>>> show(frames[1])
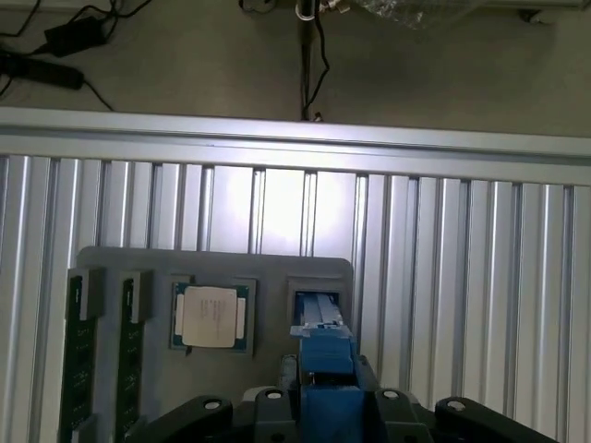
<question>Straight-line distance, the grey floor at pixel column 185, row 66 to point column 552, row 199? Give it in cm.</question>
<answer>110.7</answer>
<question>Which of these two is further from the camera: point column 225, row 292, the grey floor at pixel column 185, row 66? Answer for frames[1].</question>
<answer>grey floor at pixel column 185, row 66</answer>
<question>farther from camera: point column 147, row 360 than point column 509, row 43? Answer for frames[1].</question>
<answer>No</answer>
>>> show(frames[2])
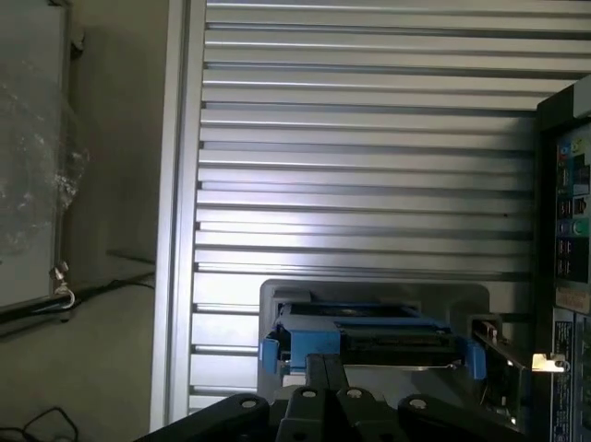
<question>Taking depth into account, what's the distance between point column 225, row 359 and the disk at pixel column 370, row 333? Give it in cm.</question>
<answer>19.6</answer>
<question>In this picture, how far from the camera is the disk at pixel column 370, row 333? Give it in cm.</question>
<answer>19.8</answer>
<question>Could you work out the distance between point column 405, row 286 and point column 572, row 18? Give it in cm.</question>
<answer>30.6</answer>
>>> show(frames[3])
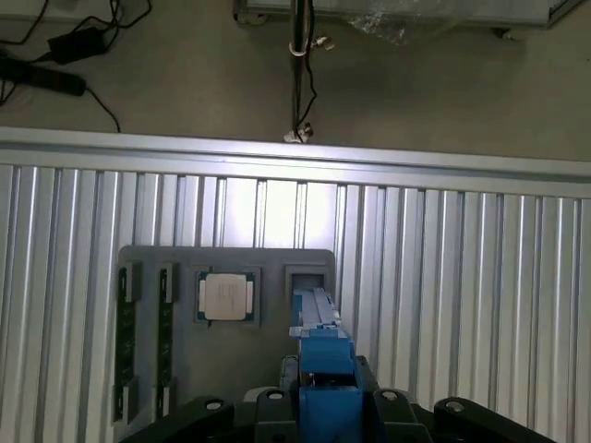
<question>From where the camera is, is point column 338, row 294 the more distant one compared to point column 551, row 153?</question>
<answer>No</answer>
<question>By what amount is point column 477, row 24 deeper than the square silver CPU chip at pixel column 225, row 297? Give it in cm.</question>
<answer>82.5</answer>
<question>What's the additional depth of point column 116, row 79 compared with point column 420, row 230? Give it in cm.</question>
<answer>81.9</answer>
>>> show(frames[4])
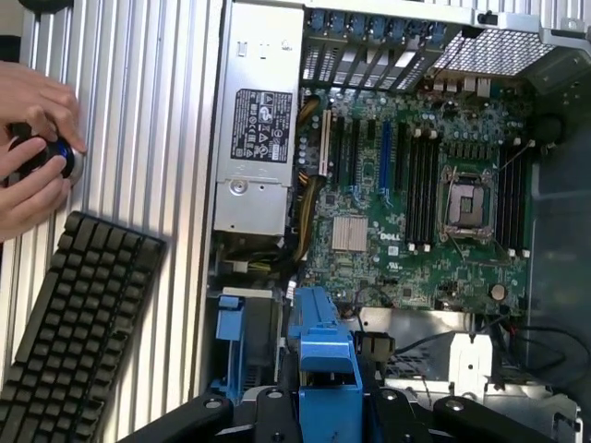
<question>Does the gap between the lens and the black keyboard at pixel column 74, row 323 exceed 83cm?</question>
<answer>No</answer>
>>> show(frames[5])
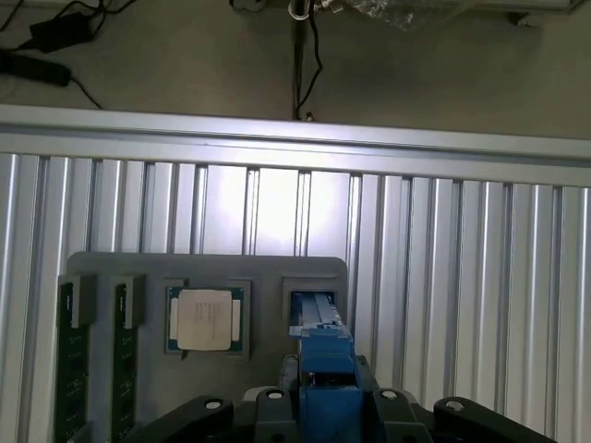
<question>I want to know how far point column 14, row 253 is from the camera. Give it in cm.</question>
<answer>27.0</answer>
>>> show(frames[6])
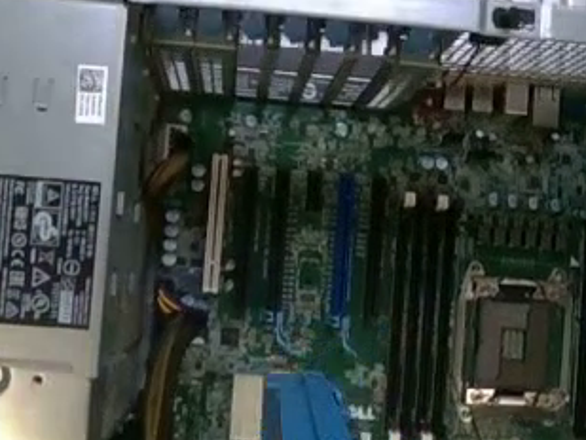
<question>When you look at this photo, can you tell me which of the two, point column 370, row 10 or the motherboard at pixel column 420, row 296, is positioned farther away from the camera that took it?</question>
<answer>motherboard at pixel column 420, row 296</answer>
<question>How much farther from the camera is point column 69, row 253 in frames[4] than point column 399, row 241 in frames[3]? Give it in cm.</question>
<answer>8.9</answer>
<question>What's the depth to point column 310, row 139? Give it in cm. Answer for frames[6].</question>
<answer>48.4</answer>
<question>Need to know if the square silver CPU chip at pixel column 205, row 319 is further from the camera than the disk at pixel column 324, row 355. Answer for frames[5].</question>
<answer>Yes</answer>
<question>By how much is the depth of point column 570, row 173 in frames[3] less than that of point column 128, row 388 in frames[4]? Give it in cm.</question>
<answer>10.8</answer>
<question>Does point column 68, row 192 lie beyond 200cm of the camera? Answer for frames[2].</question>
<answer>No</answer>
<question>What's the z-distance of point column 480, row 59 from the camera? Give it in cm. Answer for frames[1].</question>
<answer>112.3</answer>
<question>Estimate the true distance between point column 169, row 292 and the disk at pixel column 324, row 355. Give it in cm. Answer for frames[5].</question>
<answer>17.2</answer>
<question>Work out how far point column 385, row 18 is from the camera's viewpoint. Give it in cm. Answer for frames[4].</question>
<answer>34.9</answer>
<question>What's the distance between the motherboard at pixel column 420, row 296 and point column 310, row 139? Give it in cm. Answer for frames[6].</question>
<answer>12.3</answer>
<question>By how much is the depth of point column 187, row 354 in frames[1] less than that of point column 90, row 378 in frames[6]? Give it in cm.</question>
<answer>5.5</answer>
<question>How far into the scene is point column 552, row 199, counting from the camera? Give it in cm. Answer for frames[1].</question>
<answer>27.8</answer>
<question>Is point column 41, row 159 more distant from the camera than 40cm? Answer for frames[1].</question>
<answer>No</answer>
